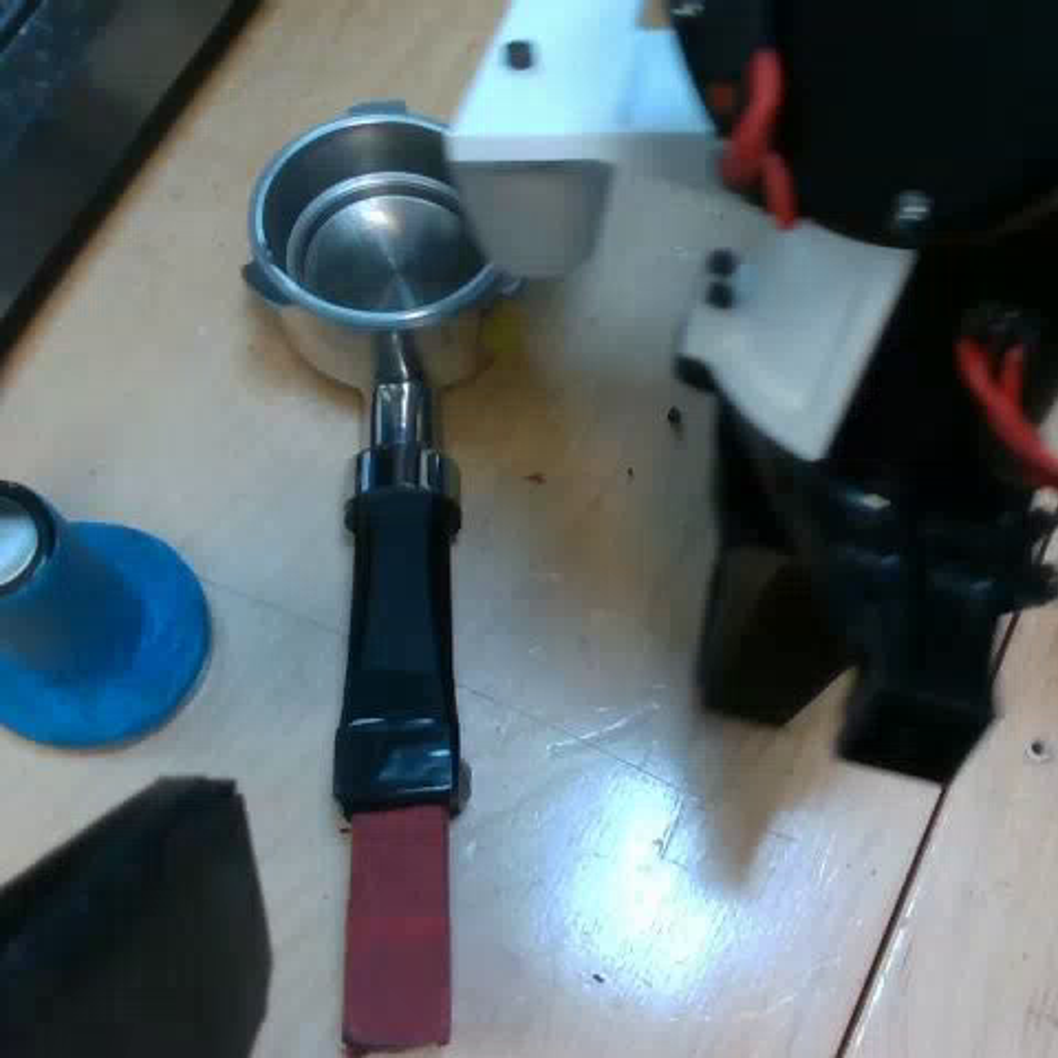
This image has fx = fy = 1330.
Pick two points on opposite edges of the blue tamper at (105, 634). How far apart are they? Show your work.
True span ≈ 5.0 cm
Edge pixels: (105, 523), (105, 748)
Span in the image = 748 - 523 = 225 px
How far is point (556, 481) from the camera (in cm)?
33.2
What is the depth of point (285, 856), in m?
0.295
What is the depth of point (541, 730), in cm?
31.2
